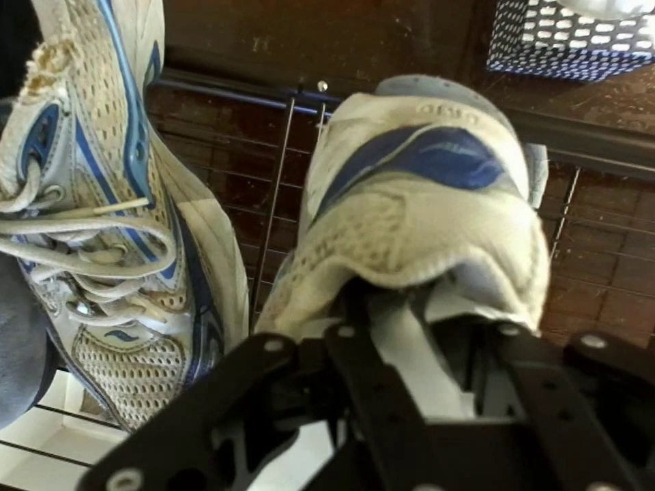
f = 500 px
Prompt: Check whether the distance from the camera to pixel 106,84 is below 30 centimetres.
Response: Yep.

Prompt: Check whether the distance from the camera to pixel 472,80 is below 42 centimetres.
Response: Nope.

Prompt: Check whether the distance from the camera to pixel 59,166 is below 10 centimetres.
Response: Nope.

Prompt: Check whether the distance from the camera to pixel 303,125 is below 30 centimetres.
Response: Nope.

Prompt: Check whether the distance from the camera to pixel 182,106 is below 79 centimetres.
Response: Yep.

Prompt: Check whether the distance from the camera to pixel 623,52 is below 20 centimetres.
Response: Nope.

